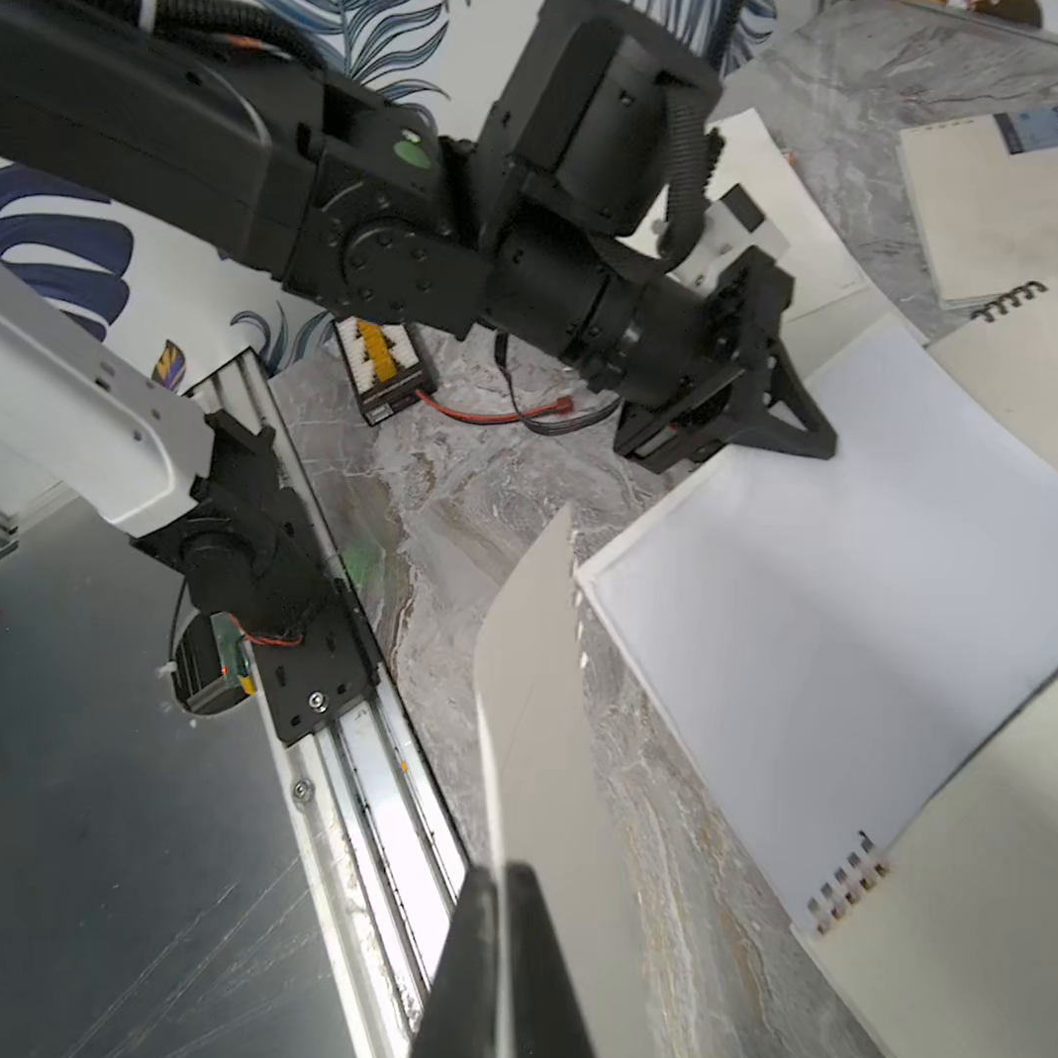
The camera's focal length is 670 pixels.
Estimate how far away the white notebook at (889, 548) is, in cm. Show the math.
Real span ~ 27.2 cm
Endpoints: (693, 761), (1001, 427)
Span in pixels = sqrt((1001 - 693)**2 + (761 - 427)**2) = 454 px
Depth = focal length * real span / span in pixels = 670 * 27.2 / 454 = 40.1 cm
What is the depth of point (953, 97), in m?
0.60
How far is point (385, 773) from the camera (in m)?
0.41
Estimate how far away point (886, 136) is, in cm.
59.0
